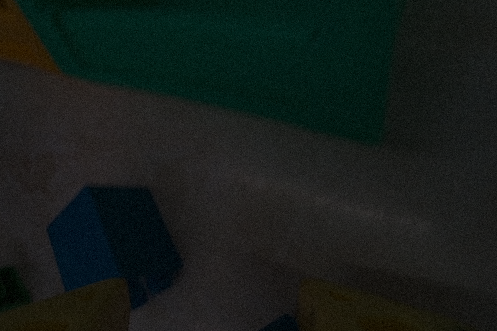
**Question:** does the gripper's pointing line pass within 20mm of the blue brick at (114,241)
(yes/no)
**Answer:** No.

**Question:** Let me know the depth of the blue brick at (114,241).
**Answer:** 122mm.

